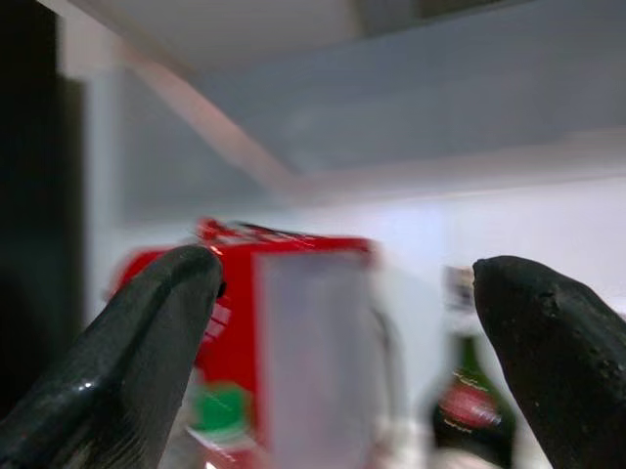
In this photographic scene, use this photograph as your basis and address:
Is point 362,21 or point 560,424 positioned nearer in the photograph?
point 560,424

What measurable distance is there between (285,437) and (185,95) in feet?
1.75

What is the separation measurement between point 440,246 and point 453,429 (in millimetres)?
208

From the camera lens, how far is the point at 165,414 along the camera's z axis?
72 mm

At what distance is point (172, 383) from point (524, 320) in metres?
0.07

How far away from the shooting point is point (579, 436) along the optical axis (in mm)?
64

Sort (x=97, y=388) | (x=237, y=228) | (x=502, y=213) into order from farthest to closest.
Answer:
(x=237, y=228) > (x=502, y=213) > (x=97, y=388)

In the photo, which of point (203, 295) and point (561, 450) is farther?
point (203, 295)

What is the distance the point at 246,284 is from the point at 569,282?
0.28 m

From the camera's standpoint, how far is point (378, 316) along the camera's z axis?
49.8 cm

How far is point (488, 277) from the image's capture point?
3.64 inches

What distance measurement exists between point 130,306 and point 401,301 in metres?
0.45

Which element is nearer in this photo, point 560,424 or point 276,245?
point 560,424

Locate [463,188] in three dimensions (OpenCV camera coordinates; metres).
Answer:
(0.186, -0.053, 0.485)

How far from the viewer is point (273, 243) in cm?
33.8

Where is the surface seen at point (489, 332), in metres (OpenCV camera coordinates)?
(0.042, 0.024, 0.093)

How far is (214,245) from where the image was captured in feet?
1.18

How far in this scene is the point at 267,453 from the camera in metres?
0.32

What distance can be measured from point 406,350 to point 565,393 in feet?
1.42

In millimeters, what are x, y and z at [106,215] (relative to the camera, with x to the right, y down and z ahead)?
(-385, -28, 726)

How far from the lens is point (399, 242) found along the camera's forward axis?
0.50 m

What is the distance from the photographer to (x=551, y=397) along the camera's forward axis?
0.233 ft

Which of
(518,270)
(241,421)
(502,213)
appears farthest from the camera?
(502,213)
